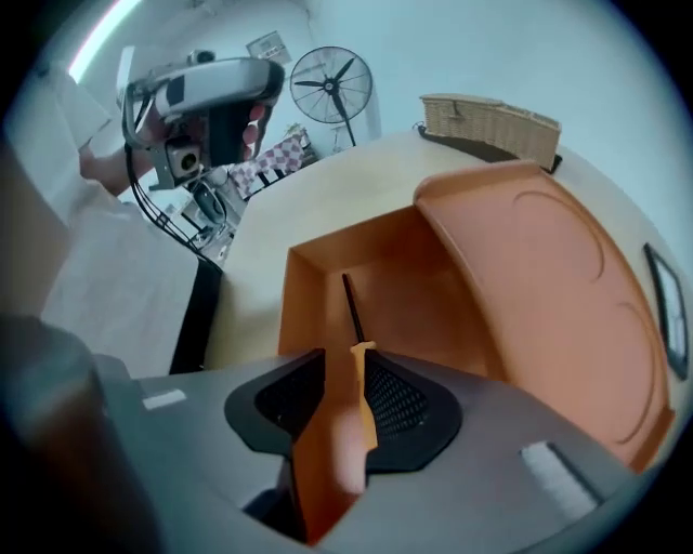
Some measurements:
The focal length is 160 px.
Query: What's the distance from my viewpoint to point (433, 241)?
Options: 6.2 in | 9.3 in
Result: 6.2 in
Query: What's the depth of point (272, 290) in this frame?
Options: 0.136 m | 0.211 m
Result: 0.211 m
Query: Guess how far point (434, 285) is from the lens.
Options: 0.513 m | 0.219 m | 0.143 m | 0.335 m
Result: 0.143 m
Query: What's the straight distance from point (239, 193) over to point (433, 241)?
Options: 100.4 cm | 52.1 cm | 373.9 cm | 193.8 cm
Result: 193.8 cm
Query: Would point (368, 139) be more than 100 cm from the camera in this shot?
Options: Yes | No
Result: Yes
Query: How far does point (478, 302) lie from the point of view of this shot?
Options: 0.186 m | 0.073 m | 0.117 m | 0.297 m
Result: 0.073 m
